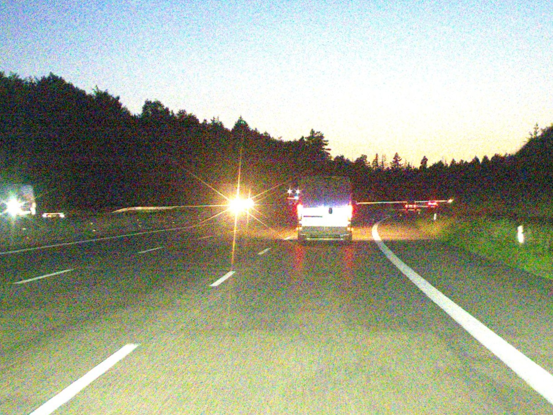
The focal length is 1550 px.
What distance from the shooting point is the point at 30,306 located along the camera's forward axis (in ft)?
74.3

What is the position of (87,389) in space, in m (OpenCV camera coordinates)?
(-1.56, 1.49, 12.88)

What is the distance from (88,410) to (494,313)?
37.3 ft

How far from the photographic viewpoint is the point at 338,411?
1158cm

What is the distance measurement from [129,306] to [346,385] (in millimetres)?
10072

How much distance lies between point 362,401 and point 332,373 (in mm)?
2089

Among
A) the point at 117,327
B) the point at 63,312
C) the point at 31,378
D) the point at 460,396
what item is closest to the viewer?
the point at 460,396

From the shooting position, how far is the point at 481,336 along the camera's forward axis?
18074mm

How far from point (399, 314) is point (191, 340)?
4.75m

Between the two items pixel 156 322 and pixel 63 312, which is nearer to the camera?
pixel 156 322

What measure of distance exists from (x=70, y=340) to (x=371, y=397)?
18.6 feet

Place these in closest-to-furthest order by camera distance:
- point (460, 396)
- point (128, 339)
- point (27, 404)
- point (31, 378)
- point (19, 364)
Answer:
point (27, 404) < point (460, 396) < point (31, 378) < point (19, 364) < point (128, 339)

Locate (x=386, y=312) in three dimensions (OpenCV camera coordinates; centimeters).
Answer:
(157, 148, 2209)

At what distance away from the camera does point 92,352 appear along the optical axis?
16.0 metres

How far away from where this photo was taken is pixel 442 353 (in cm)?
1639

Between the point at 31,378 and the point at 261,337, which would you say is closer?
the point at 31,378

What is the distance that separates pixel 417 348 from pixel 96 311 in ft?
20.8

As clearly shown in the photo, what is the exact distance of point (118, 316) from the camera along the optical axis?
20.7m

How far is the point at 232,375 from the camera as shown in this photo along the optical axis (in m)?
14.1

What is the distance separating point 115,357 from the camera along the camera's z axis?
608 inches

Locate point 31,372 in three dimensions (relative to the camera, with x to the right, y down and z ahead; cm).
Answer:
(-221, 148, 1412)

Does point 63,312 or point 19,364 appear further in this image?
point 63,312

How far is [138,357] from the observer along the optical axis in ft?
51.0
